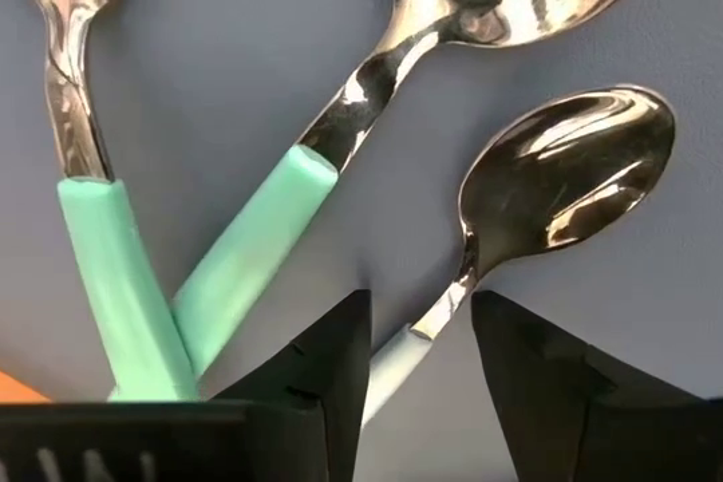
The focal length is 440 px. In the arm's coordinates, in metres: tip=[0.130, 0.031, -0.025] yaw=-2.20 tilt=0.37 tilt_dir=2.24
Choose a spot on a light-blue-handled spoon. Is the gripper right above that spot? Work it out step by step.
Light-blue-handled spoon: at (572, 159)
Going straight down, the gripper lands at: (439, 310)
Error right in the picture: about 0.023 m
Error up in the picture: about 0.043 m
Picture right, in the arm's axes = (cos(yaw), sin(yaw)) = (cos(-2.20), sin(-2.20)) = (-0.589, -0.808)
Picture up, in the arm's axes = (-sin(yaw), cos(yaw)) = (0.808, -0.589)
Move = error right * picture right + error up * picture up = 0.023 * (-0.589, -0.808) + 0.043 * (0.808, -0.589) = (0.021, -0.044) m
Target = tip + move = (0.130, 0.031) + (0.021, -0.044) = (0.151, -0.013) m
Distance to move = sqrt(0.021^2 + (-0.044)^2) = 0.049 m
Lined up (within 0.02 m)? 0.049 >= 0.02, so no
